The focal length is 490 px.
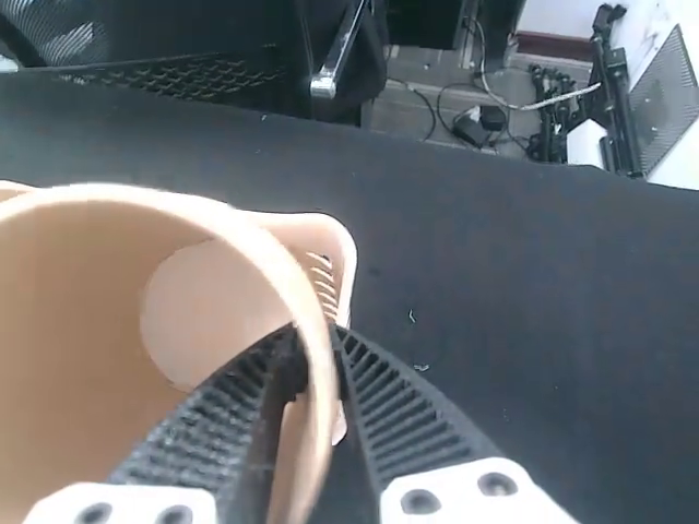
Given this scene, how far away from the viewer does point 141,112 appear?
41.7 centimetres

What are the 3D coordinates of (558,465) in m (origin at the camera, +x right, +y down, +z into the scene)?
(0.121, 0.118, 0.280)

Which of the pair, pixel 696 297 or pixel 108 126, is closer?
pixel 696 297

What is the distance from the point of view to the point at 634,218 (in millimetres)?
362

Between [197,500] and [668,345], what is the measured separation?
0.332 m

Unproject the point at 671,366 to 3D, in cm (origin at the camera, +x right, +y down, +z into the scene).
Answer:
(20.3, 6.9, 30.8)

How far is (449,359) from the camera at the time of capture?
31.0cm

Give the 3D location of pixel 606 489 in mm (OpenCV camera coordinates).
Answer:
(145, 129, 273)

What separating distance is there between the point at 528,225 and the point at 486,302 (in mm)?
72

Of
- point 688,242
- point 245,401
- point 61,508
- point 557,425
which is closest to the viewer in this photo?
point 61,508

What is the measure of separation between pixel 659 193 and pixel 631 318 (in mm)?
112

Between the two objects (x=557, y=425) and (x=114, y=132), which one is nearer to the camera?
(x=557, y=425)

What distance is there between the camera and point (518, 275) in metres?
0.339

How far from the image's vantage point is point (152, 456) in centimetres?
8.4

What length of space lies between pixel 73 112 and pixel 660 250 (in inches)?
18.40

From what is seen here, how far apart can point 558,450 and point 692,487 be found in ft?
0.246

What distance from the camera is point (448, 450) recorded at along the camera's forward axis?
8.7 cm

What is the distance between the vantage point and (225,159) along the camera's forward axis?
390mm

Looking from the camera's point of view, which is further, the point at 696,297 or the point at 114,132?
the point at 114,132

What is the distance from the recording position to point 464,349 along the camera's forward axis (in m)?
0.313

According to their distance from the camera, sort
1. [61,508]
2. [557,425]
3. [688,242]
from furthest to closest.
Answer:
[688,242], [557,425], [61,508]

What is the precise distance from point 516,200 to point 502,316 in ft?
0.315

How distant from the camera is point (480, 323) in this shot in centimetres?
32.2
